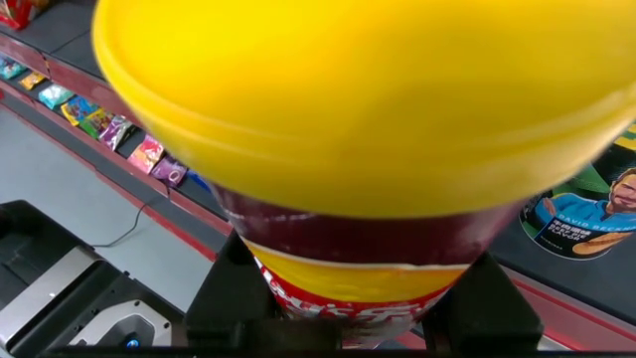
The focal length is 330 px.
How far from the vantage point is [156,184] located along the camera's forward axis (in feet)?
3.070

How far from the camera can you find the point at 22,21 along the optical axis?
0.658 m

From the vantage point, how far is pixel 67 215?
4.592 ft

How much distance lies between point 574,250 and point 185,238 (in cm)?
128.7

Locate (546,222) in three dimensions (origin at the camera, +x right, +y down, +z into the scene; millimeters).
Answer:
(159, 27, 230)

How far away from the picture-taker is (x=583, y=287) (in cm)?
23.0

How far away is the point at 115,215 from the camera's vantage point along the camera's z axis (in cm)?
136.9

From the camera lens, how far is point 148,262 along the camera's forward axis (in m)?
1.288

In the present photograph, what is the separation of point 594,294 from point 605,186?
9.6cm

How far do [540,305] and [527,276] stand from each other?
0.024 metres

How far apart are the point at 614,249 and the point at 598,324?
5.6cm

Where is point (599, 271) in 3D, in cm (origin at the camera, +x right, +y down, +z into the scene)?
(19.8, 6.2, 23.3)

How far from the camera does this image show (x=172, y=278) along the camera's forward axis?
123.7 cm

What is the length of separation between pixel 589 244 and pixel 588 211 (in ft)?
0.124

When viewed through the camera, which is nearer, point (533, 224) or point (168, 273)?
point (533, 224)

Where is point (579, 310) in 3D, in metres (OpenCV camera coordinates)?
(0.180, 0.088, 0.228)

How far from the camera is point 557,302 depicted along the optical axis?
0.234 meters

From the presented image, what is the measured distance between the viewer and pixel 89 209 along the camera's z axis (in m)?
1.400

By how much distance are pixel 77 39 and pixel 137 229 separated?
3.110 ft
